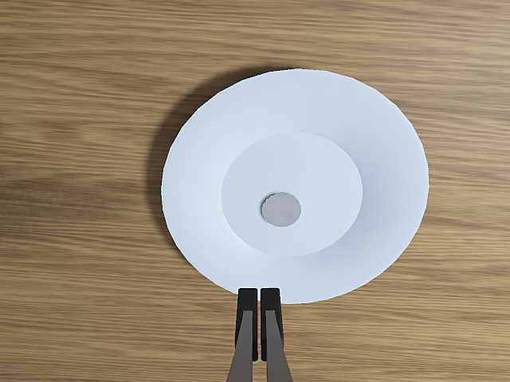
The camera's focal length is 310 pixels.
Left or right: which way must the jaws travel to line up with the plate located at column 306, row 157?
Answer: Right
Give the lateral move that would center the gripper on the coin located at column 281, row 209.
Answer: Right by 1.5 cm
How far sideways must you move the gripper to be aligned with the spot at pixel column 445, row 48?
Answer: Right by 9.8 cm
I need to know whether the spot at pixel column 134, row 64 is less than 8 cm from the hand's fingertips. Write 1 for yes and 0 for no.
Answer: 0
